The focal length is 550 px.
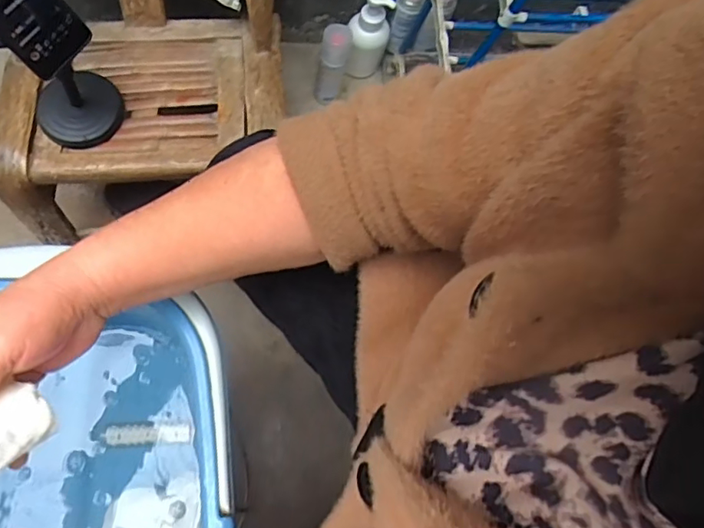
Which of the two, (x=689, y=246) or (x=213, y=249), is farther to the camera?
(x=213, y=249)

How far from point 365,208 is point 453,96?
0.088m

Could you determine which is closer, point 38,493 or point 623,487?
point 623,487

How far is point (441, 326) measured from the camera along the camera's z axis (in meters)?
0.288

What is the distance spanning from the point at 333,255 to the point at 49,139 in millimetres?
519

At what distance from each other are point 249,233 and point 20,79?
0.556 metres

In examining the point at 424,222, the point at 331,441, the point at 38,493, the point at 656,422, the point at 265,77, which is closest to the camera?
the point at 656,422

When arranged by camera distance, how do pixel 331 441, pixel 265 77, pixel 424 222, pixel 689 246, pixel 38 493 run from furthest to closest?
1. pixel 331 441
2. pixel 265 77
3. pixel 38 493
4. pixel 424 222
5. pixel 689 246

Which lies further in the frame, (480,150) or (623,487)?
(480,150)

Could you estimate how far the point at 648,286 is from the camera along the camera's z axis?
0.622ft

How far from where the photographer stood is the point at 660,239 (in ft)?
0.620

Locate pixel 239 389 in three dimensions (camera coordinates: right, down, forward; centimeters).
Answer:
(-18.0, 19.5, 87.7)

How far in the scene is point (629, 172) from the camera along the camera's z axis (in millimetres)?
199

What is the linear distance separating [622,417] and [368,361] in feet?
0.762

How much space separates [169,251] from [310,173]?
0.329 ft

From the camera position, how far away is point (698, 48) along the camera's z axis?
0.588ft

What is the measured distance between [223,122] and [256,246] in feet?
1.457

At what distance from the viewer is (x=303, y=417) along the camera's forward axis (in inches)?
34.64

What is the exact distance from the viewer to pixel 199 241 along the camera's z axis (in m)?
0.337

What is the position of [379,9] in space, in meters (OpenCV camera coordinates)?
(0.050, -0.469, 0.982)

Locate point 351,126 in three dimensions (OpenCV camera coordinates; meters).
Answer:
(-0.001, -0.087, 0.340)

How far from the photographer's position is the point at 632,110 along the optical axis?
191mm

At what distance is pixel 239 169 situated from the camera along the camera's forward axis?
352mm
